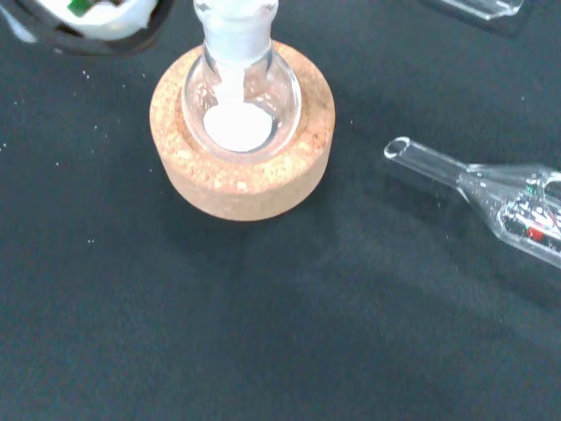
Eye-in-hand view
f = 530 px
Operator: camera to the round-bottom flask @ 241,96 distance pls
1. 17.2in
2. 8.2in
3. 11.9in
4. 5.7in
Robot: 2.
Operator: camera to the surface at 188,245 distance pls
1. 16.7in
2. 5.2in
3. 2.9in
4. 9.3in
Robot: 4.
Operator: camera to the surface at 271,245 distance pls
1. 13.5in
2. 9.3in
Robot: 2.
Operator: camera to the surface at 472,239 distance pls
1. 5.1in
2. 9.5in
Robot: 2.
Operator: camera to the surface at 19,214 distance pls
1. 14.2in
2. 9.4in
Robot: 2.
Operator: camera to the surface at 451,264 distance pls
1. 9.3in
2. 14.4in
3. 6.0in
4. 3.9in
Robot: 1.
